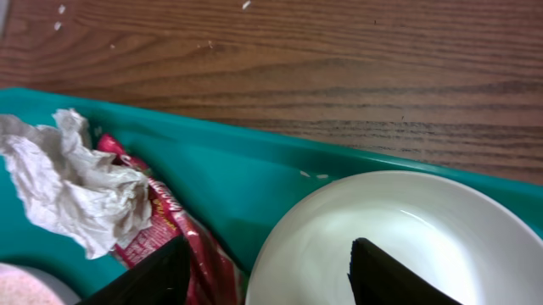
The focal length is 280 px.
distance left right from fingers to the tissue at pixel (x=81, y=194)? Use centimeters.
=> 9.9 centimeters left
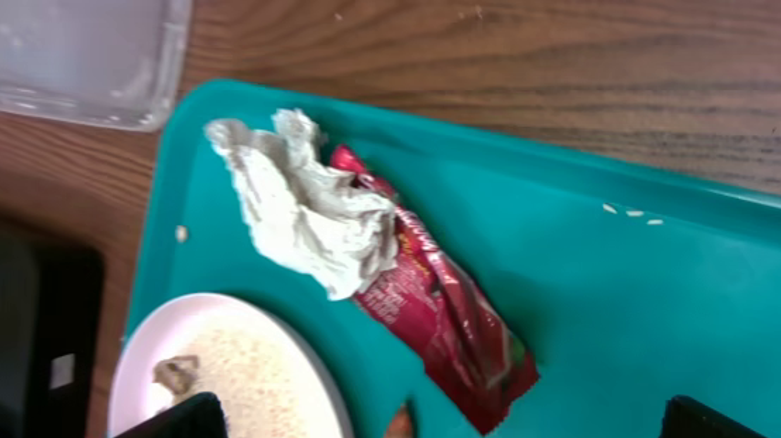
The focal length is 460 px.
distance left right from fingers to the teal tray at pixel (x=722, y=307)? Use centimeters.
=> 10.8 centimeters right
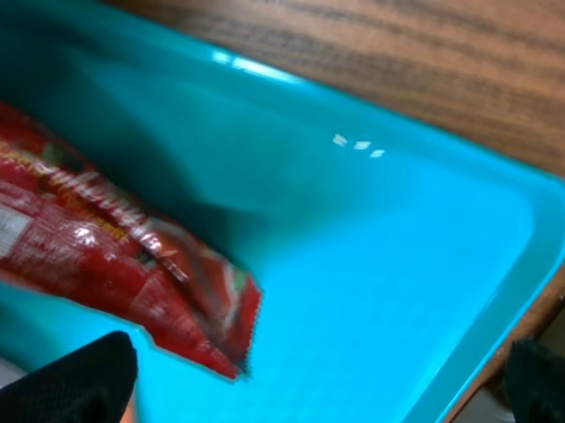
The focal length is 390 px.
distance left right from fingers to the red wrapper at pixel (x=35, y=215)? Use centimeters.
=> 7.6 centimeters left
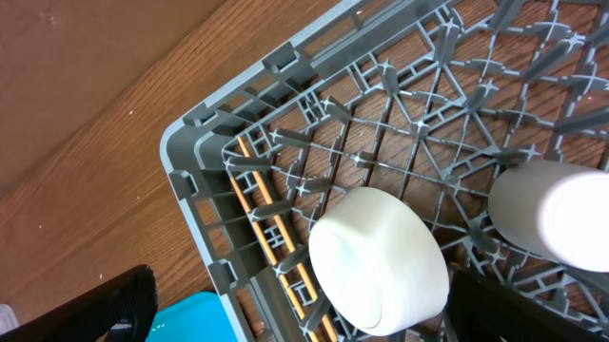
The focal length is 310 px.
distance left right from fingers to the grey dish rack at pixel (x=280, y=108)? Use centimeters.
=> 2.6 centimeters left
